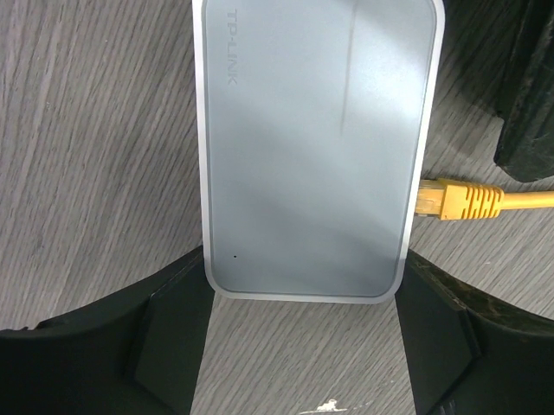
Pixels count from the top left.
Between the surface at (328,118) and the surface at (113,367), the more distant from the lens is the surface at (328,118).
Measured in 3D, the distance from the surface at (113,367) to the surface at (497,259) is 0.143 meters.
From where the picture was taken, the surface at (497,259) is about 0.147 meters away.
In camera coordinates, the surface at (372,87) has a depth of 0.106 meters.
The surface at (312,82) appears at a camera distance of 0.108 meters.
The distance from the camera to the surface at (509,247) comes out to 0.145 meters.
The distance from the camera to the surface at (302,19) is 0.102 meters.
